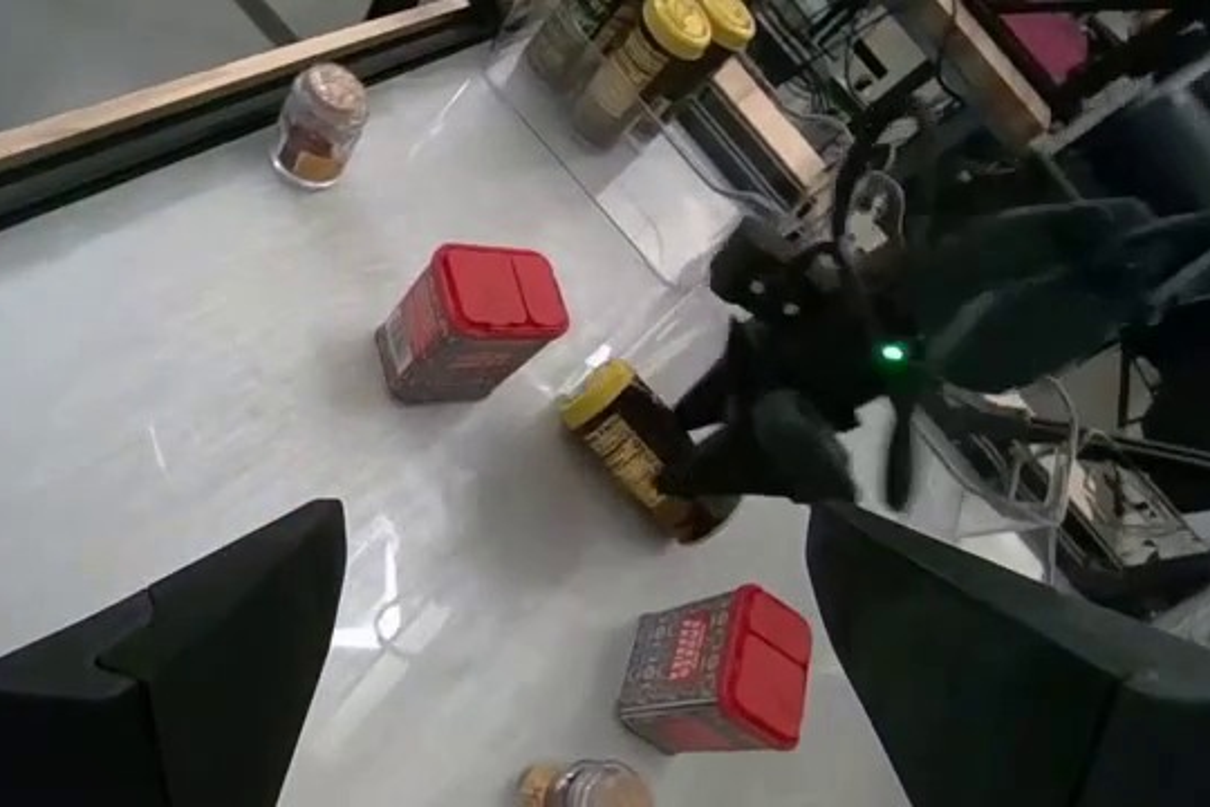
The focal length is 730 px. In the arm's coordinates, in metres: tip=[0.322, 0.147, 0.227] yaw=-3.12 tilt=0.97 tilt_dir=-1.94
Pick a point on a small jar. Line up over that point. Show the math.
Small jar: at (326, 104)
Going straight down, the gripper lands at: (262, 713)
Gap right in the image ~ -0.029 m (as if seen from straight overhead; perspective puts the point's pixel right of the landing spot)
Gap up in the image ~ 0.276 m
Image right, in the arm's axes = (cos(yaw), sin(yaw)) = (cos(-3.12), sin(-3.12)) = (-1.000, -0.022)
Image up, in the arm's axes = (-sin(yaw), cos(yaw)) = (0.022, -1.000)
Move = gap right * image right + gap up * image up = -0.029 * (-1.000, -0.022) + 0.276 * (0.022, -1.000) = (0.035, -0.275) m
Target = tip + move = (0.322, 0.147) + (0.035, -0.275) = (0.357, -0.128) m
Distance to move = sqrt(0.035**2 + (-0.275)**2) = 0.277 m
Lined up to begin with (within 0.02 m)? 0.277 >= 0.02, so no
